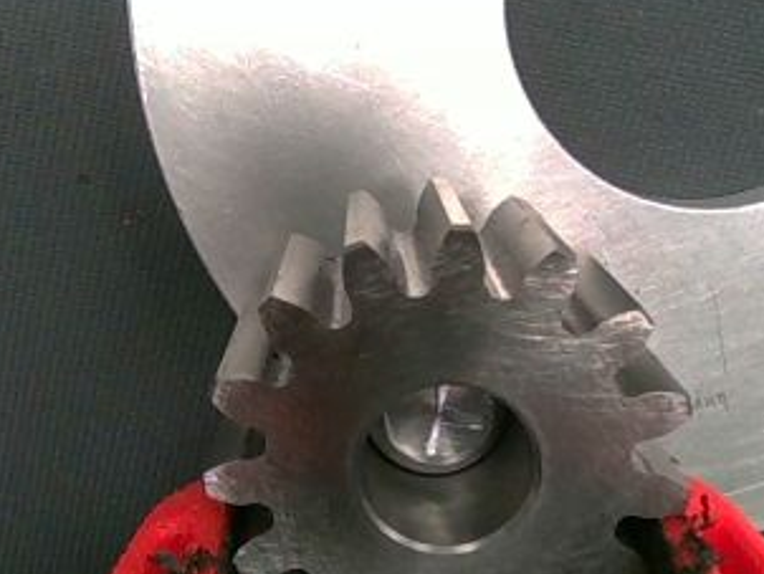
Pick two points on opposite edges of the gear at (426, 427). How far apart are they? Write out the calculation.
Physical span ~ 3.6 cm
Opposite edges: (239, 323), (613, 530)
Span in the image = sqrt((613 - 239)**2 + (530 - 323)**2) = 427 px
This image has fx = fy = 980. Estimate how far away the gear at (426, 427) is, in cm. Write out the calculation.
Depth = focal length * physical span / span in the image = 980 * 3.6 / 427 = 8.3 cm
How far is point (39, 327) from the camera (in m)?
0.127
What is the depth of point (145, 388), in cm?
12.9
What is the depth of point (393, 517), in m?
0.083
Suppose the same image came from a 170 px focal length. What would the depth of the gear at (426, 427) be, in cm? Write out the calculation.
Depth = focal length * physical span / span in the image = 170 * 3.6 / 427 = 1.4 cm
